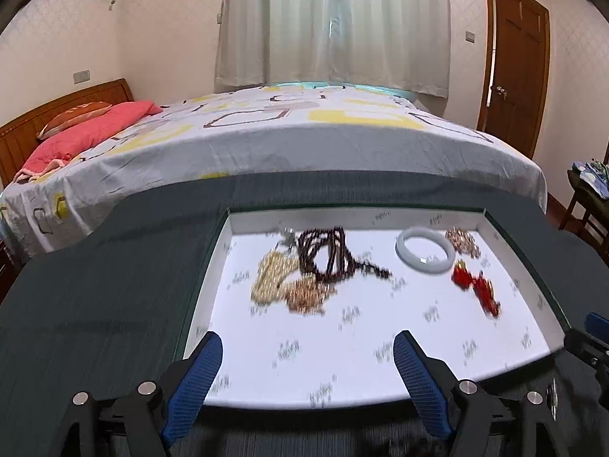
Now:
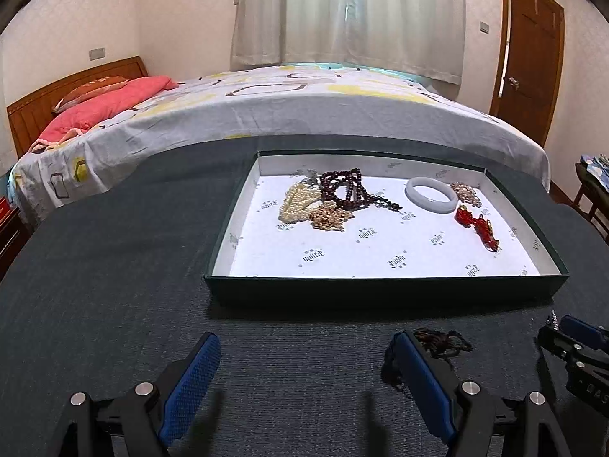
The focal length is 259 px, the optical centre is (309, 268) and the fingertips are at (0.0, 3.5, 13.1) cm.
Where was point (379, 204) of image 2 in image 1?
[366, 271]
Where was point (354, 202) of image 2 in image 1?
[336, 274]
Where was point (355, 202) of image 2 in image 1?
[337, 274]
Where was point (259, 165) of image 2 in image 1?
[231, 223]
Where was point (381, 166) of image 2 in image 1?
[368, 218]
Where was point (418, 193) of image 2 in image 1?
[410, 252]
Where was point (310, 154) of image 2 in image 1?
[287, 210]
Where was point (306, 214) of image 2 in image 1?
[281, 293]
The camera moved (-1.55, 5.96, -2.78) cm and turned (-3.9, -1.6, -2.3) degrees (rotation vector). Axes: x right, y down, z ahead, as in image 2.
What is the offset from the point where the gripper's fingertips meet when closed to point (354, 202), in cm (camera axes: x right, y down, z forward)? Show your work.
Same point in image 1: (336, 274)
Lens distortion: small
With the camera's turn undone = (336, 274) rotated by (3.9, 1.6, 2.3) degrees = (343, 258)
Disparity in y = 258 − 202 = 56 px
Pixels from centre = 258 − 268 = -10 px
Depth = (focal length × move down − pixels from centre × move ahead) ÷ disparity = (259 × 5.96 − (-10) × (-2.78)) ÷ 56 = (1543.64 − 27.8) ÷ 56 = 1515.84 ÷ 56 = 27.1 cm
Right of the camera ≈ 4.9 cm
Down from the camera ≈ -7.0 cm
From the fingertips = (right, down, depth) − fingertips = (4.9, -7.0, 27.1) − (0.0, 3.5, 13.1) = (4.9, -10.5, 14.0) cm
Would the fingertips close on that exact spot? no
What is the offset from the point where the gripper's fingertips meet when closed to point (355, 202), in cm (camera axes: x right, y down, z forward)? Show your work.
Same point in image 1: (337, 274)
Lens distortion: small
With the camera's turn undone = (337, 274) rotated by (3.9, 1.6, 2.3) degrees = (344, 258)
Disparity in y = 258 − 202 = 56 px
Pixels from centre = 258 − 268 = -10 px
Depth = (focal length × move down − pixels from centre × move ahead) ÷ disparity = (259 × 5.96 − (-10) × (-2.78)) ÷ 56 = (1543.64 − 27.8) ÷ 56 = 1515.84 ÷ 56 = 27.1 cm
Right of the camera ≈ 5.0 cm
Down from the camera ≈ -7.0 cm
From the fingertips = (right, down, depth) − fingertips = (5.0, -7.0, 27.1) − (0.0, 3.5, 13.1) = (5.0, -10.5, 14.0) cm
Would the fingertips close on that exact spot? no
